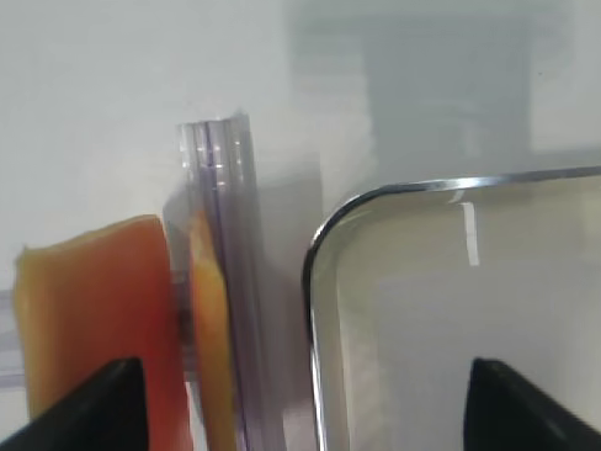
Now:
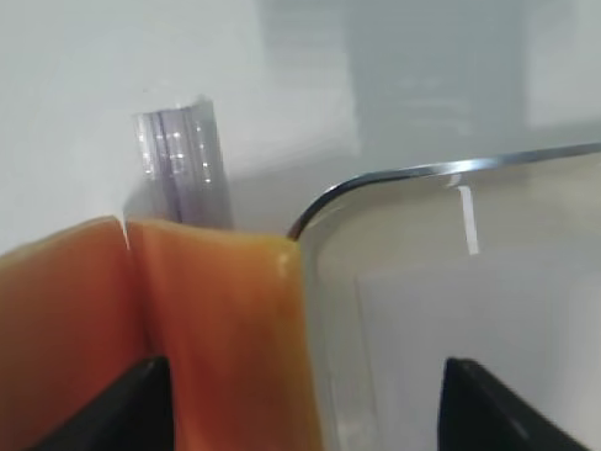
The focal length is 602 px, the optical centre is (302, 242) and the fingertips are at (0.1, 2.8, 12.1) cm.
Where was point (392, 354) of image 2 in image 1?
[403, 356]
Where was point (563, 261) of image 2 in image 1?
[565, 275]
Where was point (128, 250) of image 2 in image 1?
[168, 247]
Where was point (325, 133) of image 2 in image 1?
[348, 148]
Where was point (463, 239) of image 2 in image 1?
[465, 252]
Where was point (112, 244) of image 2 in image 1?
[156, 240]
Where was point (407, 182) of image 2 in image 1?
[421, 195]
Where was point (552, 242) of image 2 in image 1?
[554, 256]
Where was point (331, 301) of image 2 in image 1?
[349, 303]
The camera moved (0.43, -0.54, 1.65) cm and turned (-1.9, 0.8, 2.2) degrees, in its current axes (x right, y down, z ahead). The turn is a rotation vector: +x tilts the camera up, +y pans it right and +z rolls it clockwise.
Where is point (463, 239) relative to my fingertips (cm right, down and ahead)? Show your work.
Same point in image 1: (465, 252)
Lens distortion: small, but the shift is too small to rely on once the turn is undone
Depth ≈ 18.2 cm
Right of the camera = (x - centre x) · depth / focal length = (463 - 302) · 18.2 / 602 = 4.9 cm
Down from the camera = (y - centre y) · depth / focal length = (239 - 242) · 18.2 / 602 = -0.1 cm
From the fingertips = (right, down, depth) - fingertips = (4.9, -0.1, 18.2) - (0.1, 2.8, 12.1) = (4.8, -2.9, 6.1) cm
Between the fingers? no
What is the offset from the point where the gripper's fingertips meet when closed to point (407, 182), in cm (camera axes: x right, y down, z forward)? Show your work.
Same point in image 1: (421, 195)
Lens distortion: small, but the shift is too small to rely on once the turn is undone
Depth ≈ 17.8 cm
Right of the camera = (x - centre x) · depth / focal length = (407 - 302) · 17.8 / 602 = 3.1 cm
Down from the camera = (y - centre y) · depth / focal length = (182 - 242) · 17.8 / 602 = -1.8 cm
From the fingertips = (right, down, depth) - fingertips = (3.1, -1.8, 17.8) - (0.1, 2.8, 12.1) = (3.0, -4.6, 5.7) cm
Between the fingers? no
